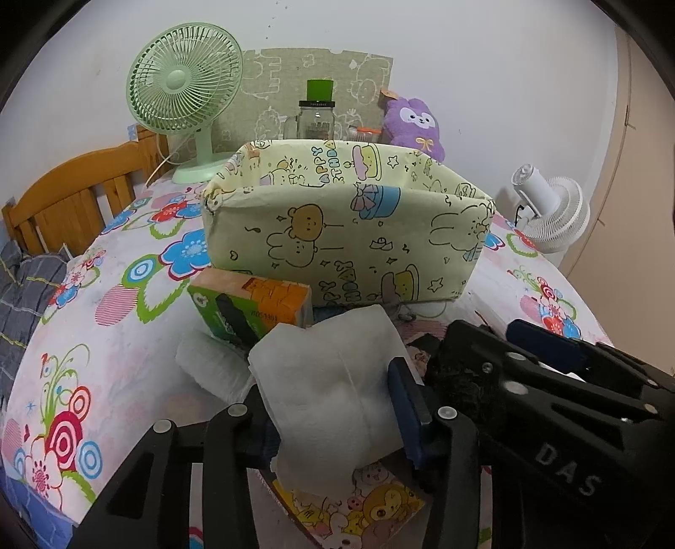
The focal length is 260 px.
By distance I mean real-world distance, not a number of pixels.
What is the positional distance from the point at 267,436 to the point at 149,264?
0.837 ft

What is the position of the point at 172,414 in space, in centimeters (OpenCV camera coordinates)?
(-10.5, 7.5, 12.6)

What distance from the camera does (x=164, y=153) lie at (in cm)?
46.9

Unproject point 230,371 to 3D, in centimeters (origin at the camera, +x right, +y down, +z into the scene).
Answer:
(-6.3, 4.4, 13.6)

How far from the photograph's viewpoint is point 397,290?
0.19m

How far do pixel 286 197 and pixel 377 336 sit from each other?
84mm

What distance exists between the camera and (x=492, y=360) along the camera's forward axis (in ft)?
0.28

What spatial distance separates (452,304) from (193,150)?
2.164ft

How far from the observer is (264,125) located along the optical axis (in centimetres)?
51.3

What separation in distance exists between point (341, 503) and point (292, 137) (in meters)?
0.67

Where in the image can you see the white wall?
(485,63)

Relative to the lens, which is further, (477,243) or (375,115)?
(375,115)

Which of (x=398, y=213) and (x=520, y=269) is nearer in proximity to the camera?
(x=398, y=213)

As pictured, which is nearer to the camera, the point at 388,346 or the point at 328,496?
the point at 328,496

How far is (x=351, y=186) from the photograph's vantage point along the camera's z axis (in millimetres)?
132

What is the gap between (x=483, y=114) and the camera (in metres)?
0.53

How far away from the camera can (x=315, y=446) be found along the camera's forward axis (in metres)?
0.08

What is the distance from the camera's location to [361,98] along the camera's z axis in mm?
499
